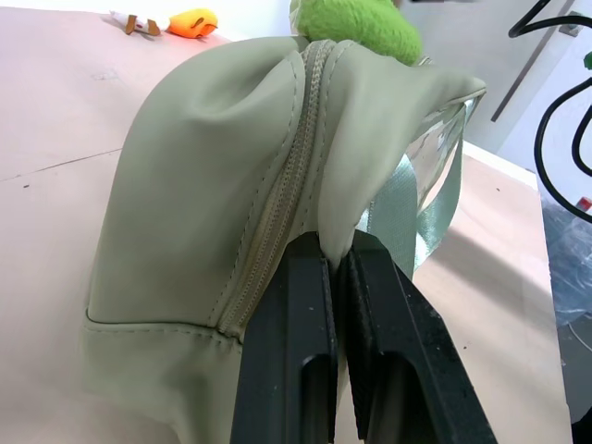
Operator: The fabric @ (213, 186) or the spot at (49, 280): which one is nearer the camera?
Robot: the fabric @ (213, 186)
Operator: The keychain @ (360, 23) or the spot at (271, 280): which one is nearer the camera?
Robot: the spot at (271, 280)
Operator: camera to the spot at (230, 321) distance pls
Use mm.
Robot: 107 millimetres
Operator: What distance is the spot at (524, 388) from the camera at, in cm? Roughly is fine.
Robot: 24 centimetres
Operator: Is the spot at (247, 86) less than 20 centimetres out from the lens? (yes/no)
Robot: yes
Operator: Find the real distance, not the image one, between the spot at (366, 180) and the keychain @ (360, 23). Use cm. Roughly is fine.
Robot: 7 centimetres
